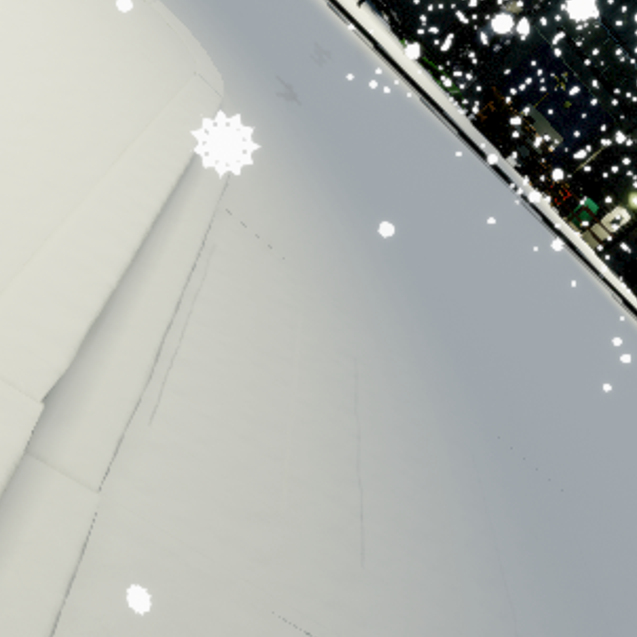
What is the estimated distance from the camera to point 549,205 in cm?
2922

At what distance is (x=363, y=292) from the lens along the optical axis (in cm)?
636

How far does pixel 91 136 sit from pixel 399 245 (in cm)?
497

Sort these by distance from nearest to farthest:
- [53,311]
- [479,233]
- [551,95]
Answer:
[53,311] → [479,233] → [551,95]

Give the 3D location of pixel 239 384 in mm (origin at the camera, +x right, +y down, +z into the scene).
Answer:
(-440, 356, 3952)

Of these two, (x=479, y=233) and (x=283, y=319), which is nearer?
(x=283, y=319)

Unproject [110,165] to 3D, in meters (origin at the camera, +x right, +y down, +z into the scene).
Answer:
(-1.19, -0.90, 3.88)

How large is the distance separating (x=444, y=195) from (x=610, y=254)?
20.1 metres

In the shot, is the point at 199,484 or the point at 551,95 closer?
the point at 199,484

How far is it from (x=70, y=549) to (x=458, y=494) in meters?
3.28

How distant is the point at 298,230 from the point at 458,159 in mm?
13601

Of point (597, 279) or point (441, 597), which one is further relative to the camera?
point (597, 279)

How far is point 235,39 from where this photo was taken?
9006 mm

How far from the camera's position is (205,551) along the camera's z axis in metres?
3.03

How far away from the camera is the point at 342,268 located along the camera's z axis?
20.8 feet

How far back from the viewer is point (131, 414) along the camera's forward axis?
3112mm

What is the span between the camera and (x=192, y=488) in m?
3.21

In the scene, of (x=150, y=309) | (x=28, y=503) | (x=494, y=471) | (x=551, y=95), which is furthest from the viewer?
(x=551, y=95)

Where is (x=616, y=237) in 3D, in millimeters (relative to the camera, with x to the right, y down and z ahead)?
(13524, -3767, 29606)

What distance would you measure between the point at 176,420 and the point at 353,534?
3.96 feet

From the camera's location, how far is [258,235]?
17.8 ft

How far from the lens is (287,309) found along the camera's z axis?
498cm

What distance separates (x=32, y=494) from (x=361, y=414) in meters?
2.66
